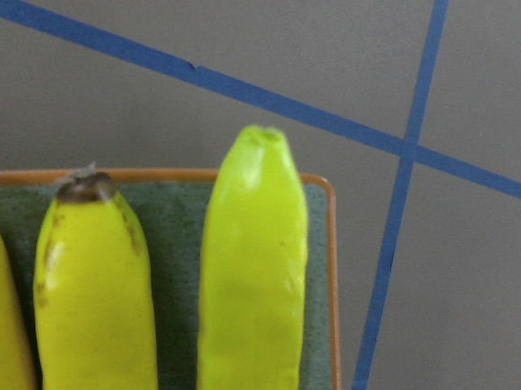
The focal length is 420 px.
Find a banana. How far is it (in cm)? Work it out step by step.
Position in the image: (92, 292)
Edges: (35, 311), (151, 301)
Size in pixels = sqrt((151 - 35)**2 + (311 - 301)**2) = 116 px
Real size ~ 3.4 cm
Depth = focal length * real size / size in pixels = 420 * 3.4 / 116 = 12.3 cm
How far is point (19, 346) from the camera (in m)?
0.128
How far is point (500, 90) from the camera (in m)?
0.266
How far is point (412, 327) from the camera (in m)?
0.252
